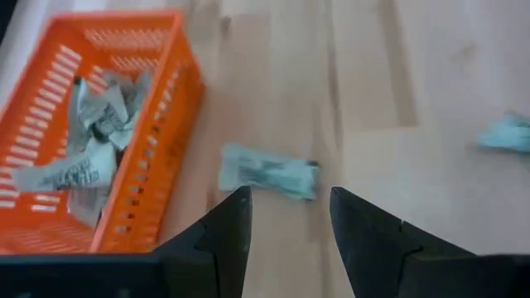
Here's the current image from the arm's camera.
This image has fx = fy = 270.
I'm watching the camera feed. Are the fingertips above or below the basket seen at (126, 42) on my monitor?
Below

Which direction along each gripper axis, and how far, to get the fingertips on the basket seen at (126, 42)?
Left: 109 mm / up: 64 mm / forward: 104 mm

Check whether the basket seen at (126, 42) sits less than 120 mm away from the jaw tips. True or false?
False

